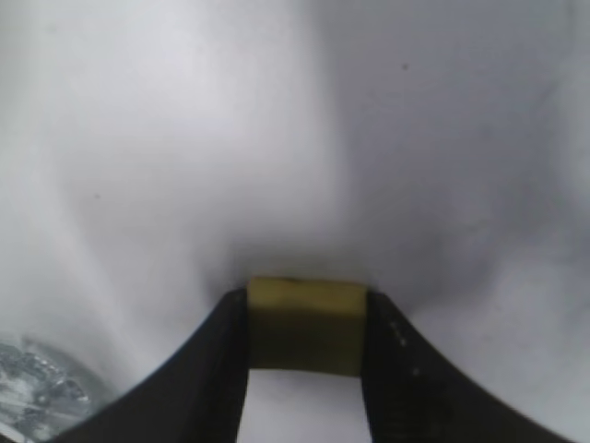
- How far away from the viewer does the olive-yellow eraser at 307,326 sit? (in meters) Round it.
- 0.12 meters.
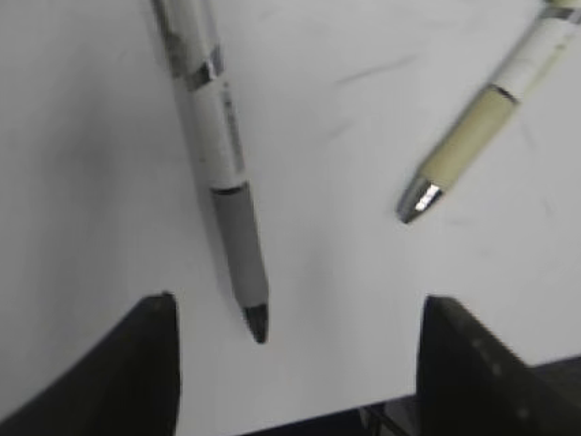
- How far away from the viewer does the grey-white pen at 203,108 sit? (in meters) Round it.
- 0.20 meters.
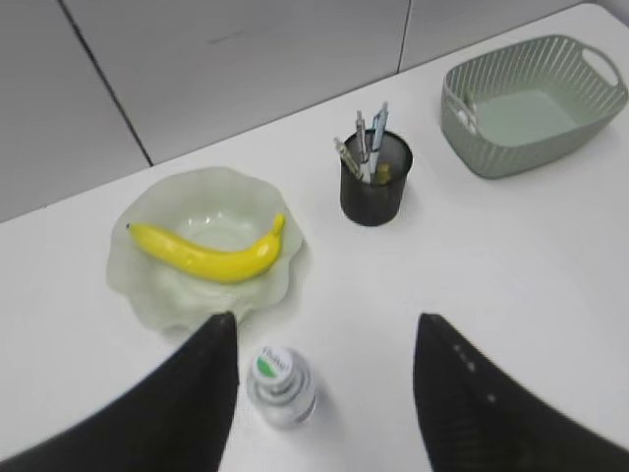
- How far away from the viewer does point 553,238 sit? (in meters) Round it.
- 0.60 meters.
